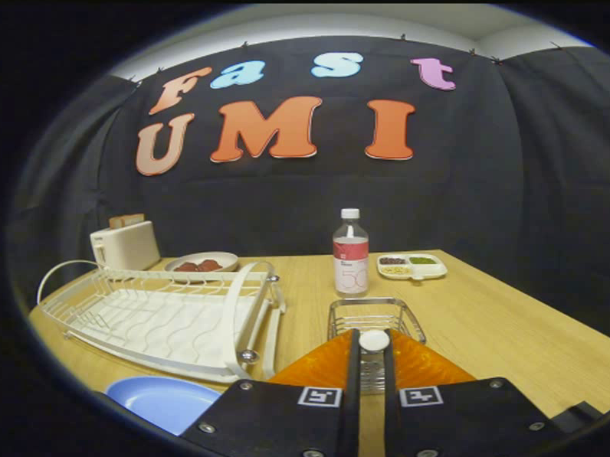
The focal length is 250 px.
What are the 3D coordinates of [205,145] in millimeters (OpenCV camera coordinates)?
(-317, -291, 690)

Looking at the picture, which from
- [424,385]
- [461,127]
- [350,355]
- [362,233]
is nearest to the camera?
[424,385]

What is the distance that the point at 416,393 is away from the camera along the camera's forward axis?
62 mm

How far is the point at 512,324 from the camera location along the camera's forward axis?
0.812 ft

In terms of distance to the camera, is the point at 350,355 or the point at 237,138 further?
the point at 237,138

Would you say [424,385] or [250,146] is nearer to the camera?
[424,385]

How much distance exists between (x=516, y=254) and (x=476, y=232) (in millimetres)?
218

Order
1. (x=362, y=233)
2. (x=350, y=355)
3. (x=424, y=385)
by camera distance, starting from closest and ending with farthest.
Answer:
(x=424, y=385), (x=350, y=355), (x=362, y=233)

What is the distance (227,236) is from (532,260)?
1019 mm

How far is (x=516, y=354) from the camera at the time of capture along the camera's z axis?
180 millimetres

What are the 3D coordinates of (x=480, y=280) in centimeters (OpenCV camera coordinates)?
(38.0, 12.8, 43.9)

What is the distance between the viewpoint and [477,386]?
0.180 feet

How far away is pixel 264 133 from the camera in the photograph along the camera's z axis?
680mm

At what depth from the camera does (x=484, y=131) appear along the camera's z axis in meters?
0.634

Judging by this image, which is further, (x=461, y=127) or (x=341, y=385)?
(x=461, y=127)

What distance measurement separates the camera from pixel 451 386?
60mm

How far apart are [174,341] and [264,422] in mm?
286

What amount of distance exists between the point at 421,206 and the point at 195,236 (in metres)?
0.696

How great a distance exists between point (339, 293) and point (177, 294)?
1.013 ft

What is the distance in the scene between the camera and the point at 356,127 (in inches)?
26.22

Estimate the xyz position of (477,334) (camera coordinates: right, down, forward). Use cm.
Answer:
(22.5, 16.6, 25.0)

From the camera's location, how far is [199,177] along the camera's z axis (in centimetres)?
69.5
